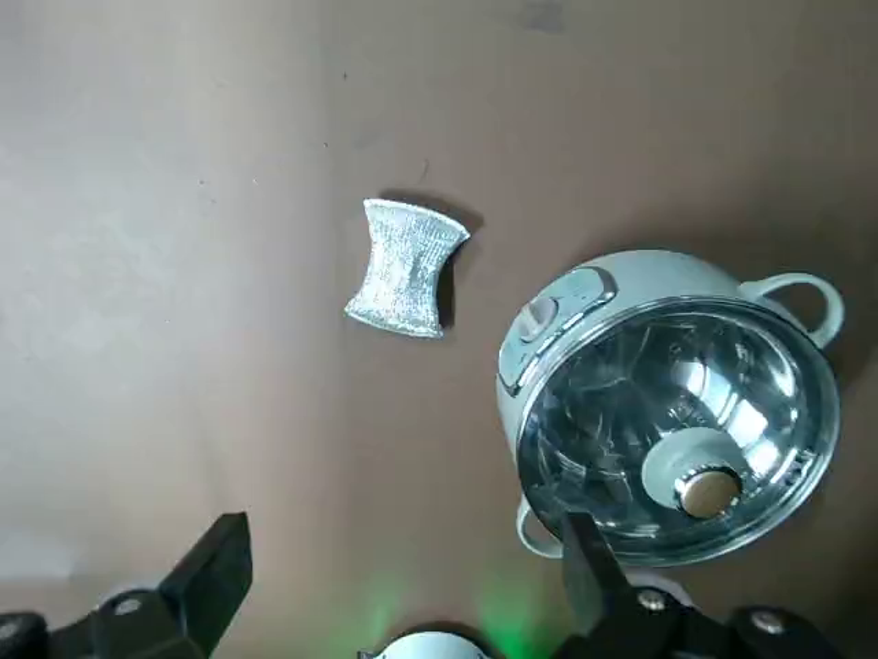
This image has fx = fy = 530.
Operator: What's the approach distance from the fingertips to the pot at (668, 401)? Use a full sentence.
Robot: Along the tool axis, the pot at (668, 401) sits beyond the tool tip by 33.1 centimetres.
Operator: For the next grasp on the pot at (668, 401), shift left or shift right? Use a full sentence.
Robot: To reach the pot at (668, 401), the hand has to go right.
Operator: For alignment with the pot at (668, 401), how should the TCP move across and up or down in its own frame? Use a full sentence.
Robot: The in-plane displacement from the gripper axis to the pot at (668, 401) amounts to 21.8 centimetres right and 4.8 centimetres down.
